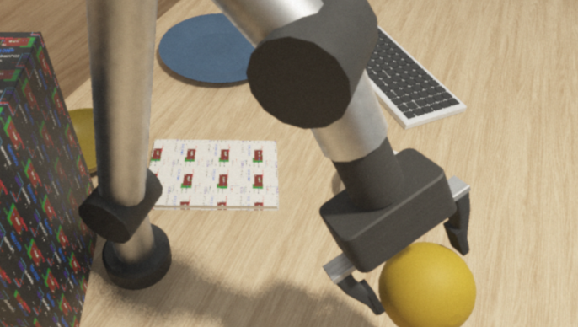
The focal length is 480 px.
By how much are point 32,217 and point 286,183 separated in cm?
38.2

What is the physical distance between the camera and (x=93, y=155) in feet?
2.449

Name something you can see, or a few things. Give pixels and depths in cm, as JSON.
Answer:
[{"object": "keyboard", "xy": [408, 86], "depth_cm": 90.2}, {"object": "plate", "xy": [206, 49], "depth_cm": 96.0}, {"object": "book", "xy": [216, 174], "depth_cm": 72.8}]

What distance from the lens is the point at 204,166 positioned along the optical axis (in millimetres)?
738

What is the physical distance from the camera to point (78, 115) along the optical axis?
0.772 metres

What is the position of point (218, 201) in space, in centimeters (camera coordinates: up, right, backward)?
(-5.5, -10.1, -69.4)

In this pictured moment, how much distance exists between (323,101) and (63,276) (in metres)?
0.387

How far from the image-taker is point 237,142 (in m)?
0.778

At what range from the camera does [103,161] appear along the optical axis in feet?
1.472

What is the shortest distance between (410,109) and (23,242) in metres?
0.646

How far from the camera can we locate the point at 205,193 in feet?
2.304

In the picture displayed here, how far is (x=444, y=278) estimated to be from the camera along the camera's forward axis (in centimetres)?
40.6

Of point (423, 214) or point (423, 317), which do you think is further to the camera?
point (423, 317)

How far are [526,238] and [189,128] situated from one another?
0.537 meters

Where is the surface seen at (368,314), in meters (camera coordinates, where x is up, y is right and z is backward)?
(-0.186, 0.097, -0.606)

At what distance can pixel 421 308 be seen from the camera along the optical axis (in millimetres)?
405
